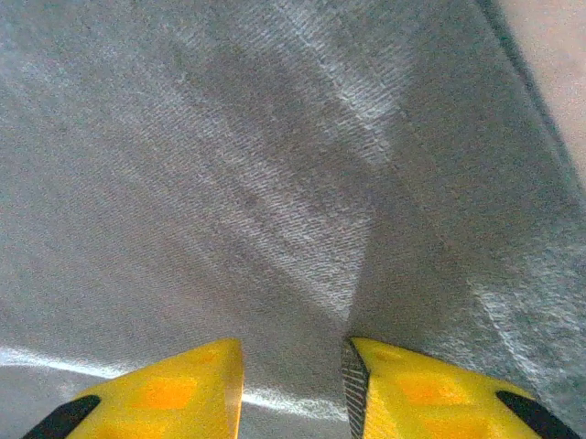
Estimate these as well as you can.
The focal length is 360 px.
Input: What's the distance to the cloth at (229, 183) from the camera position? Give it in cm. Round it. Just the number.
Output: 8
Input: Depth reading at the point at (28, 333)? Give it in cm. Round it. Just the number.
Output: 16
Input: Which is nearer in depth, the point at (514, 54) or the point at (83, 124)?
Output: point at (514, 54)
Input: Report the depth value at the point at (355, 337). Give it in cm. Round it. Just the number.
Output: 9
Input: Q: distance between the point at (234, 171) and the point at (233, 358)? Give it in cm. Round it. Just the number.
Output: 4
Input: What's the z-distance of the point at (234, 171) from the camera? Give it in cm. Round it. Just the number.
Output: 8
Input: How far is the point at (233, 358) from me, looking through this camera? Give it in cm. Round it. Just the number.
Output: 8
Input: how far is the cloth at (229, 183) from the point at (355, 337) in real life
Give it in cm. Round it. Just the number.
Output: 5
